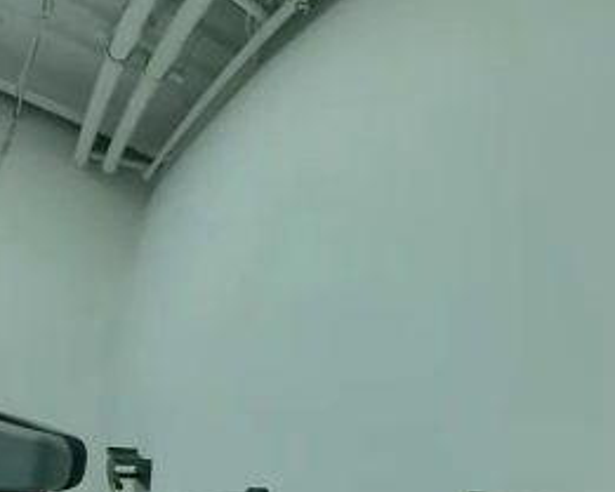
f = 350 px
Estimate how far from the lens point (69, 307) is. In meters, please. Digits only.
1.86
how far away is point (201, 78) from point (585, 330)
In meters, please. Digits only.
2.15
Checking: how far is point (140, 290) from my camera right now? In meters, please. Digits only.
1.64
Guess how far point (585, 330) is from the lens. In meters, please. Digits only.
0.24
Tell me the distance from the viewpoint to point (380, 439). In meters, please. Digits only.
0.36
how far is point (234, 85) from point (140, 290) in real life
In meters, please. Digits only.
1.02
